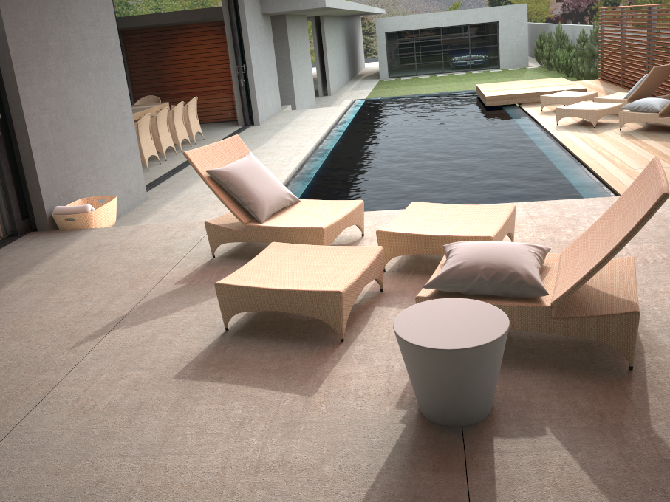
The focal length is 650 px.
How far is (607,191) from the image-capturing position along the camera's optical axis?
6.70 m

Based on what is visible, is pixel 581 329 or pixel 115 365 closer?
pixel 581 329

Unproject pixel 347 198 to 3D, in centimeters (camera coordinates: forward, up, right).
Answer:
(750, 61, 15)

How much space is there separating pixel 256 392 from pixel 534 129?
855 centimetres

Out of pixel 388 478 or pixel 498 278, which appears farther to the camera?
pixel 498 278

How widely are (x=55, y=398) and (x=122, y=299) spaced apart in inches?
47.4

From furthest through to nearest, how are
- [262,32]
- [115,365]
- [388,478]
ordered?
[262,32] → [115,365] → [388,478]

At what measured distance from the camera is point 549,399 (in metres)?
2.82

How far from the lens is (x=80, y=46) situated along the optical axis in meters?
6.87

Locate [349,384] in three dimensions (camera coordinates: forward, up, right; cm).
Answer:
(309, -62, 7)

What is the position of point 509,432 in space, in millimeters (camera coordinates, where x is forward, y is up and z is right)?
(2637, -715, 691)

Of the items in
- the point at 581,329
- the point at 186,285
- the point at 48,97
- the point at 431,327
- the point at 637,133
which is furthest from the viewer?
the point at 637,133

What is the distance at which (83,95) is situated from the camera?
6.89m

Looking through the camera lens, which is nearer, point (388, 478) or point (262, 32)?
point (388, 478)

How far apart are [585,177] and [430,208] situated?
344 cm

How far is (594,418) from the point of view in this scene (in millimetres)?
2658

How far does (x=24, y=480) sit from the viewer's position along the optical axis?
2682 millimetres

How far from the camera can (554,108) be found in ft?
40.1

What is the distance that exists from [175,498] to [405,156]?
7.49m

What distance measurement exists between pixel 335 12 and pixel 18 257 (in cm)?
1711

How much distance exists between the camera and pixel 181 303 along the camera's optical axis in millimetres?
4238

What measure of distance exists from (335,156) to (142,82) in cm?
1086

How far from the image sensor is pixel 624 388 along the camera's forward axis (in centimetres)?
283
